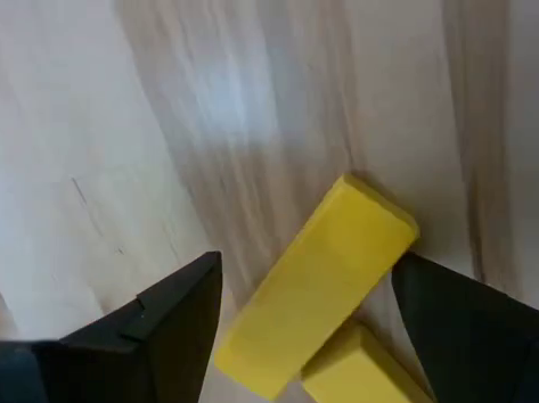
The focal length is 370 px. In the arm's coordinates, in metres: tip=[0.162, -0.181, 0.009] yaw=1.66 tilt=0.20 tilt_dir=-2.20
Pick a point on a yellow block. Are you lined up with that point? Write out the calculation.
Yellow block: pixel (320, 279)
Spot straight below the gripper: (306, 272)
Gap right in the image: about 0.004 m
Gap up in the image: about -0.001 m
Image right, in the arm's axes = (cos(yaw), sin(yaw)) = (cos(1.66), sin(1.66)) = (-0.089, 0.996)
Image up, in the arm's axes = (-sin(yaw), cos(yaw)) = (-0.996, -0.089)
Move = gap right * image right + gap up * image up = 0.004 * (-0.089, 0.996) + (-0.001) * (-0.996, -0.089) = (0.001, 0.004) m
Goal = tip + move = (0.162, -0.181) + (0.001, 0.004) = (0.163, -0.177) m
Distance to move = sqrt(0.001^2 + 0.004^2) = 0.004 m
Lined up (within 0.02 m)? 0.004 < 0.02, so yes
